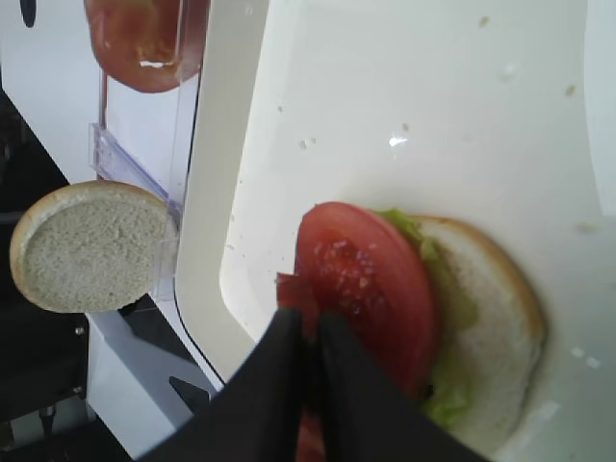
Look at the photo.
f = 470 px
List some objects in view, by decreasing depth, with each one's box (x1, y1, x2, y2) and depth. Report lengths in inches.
clear plastic part: [90, 0, 209, 301]; 12.9 in
red tomato: [85, 0, 209, 92]; 8.6 in
red tomato slice: [295, 202, 439, 398]; 5.8 in
green lettuce leaf: [377, 209, 477, 429]; 5.5 in
white tray: [176, 0, 616, 462]; 5.4 in

